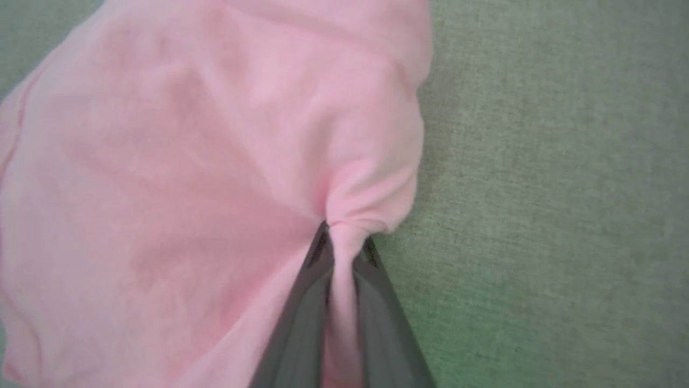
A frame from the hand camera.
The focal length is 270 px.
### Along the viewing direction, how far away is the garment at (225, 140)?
About 11.2 cm.

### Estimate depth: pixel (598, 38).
About 11.6 cm.

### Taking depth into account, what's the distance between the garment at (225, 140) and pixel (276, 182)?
About 2.9 cm.

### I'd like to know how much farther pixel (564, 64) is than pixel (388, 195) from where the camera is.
About 2.1 cm.

